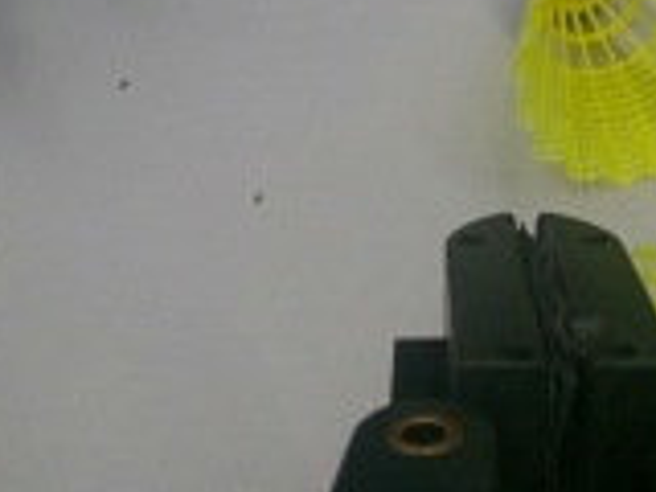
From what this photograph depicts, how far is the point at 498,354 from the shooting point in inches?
3.18

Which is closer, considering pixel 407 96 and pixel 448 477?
pixel 448 477

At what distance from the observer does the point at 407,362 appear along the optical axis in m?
0.091

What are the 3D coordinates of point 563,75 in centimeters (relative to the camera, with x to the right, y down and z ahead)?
(6.0, -4.3, 21.8)

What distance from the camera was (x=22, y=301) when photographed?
22.2cm

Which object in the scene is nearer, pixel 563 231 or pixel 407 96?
pixel 563 231

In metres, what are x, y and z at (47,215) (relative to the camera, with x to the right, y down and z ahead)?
(-0.070, -0.008, 0.237)

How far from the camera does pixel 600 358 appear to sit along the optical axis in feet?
0.255

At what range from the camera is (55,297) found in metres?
0.221

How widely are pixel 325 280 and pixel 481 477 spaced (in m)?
0.143

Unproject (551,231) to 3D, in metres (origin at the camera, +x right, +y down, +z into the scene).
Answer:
(0.027, -0.002, 0.105)

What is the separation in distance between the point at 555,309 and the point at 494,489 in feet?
0.084

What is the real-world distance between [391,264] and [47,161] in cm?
10.0

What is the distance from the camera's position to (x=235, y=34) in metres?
0.263

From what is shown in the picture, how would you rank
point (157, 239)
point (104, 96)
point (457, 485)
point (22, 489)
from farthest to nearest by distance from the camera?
point (104, 96), point (157, 239), point (22, 489), point (457, 485)

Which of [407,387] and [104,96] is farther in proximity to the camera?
[104,96]

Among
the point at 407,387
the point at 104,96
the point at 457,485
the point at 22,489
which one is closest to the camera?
the point at 457,485

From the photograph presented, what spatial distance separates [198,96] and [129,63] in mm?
27

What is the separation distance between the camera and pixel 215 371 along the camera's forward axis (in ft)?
0.660

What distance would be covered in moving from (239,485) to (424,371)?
0.105m

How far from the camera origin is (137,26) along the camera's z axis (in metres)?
0.273

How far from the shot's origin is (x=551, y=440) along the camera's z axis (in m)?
0.081

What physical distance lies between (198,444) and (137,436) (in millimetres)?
14
